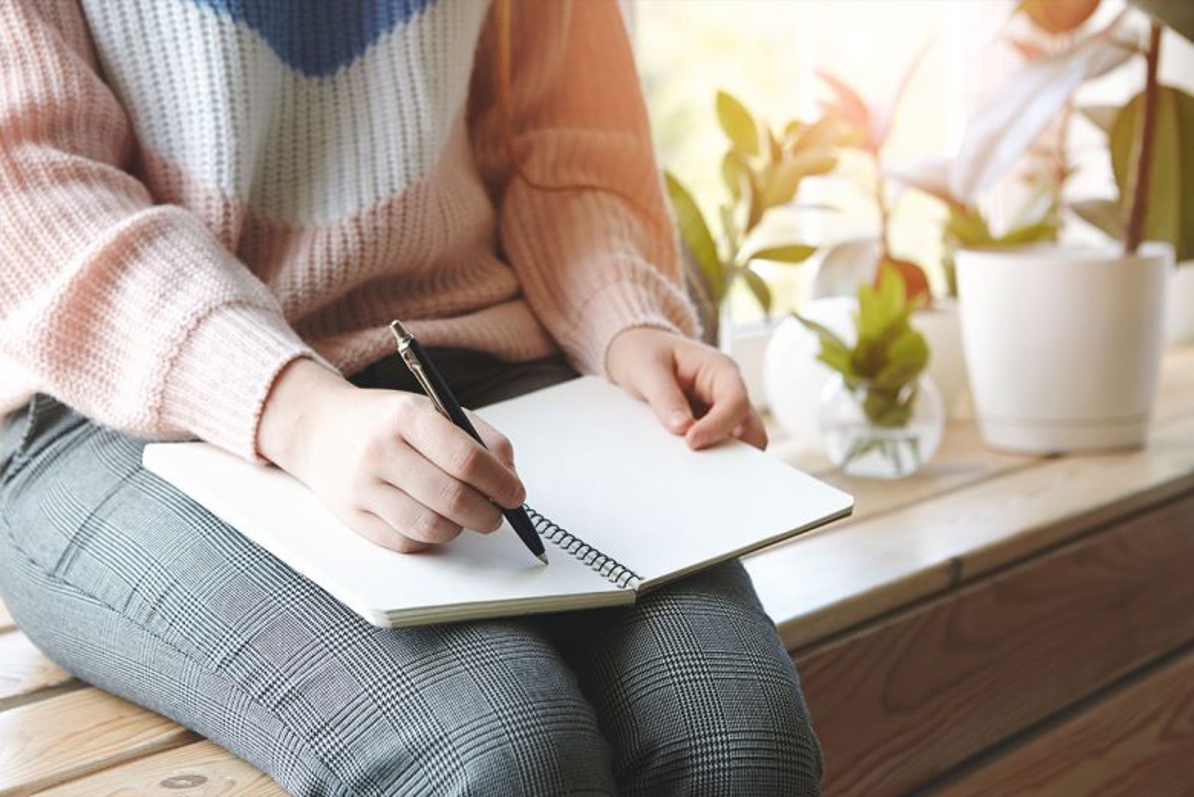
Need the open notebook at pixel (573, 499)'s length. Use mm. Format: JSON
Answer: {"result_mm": 293}
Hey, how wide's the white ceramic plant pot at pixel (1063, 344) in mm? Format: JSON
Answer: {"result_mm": 135}
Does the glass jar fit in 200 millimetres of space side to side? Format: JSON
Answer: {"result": true}
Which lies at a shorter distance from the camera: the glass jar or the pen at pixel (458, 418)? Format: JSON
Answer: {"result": "pen"}
